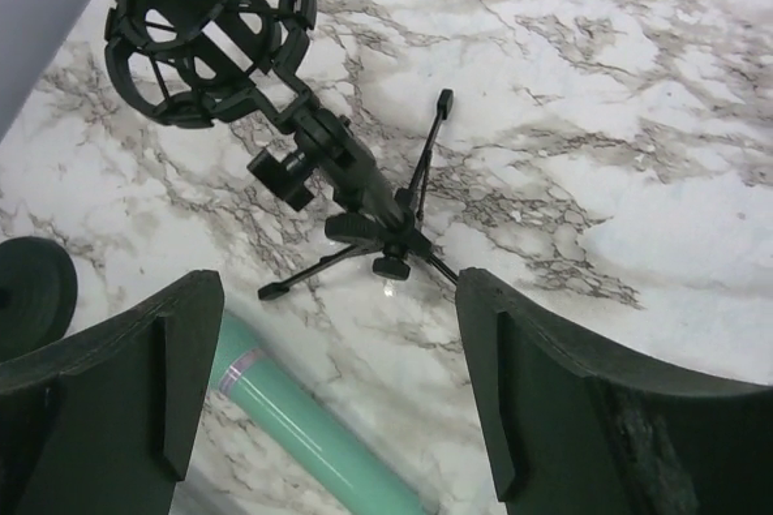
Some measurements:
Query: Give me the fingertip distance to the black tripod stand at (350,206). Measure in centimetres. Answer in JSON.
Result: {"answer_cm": 6.3}
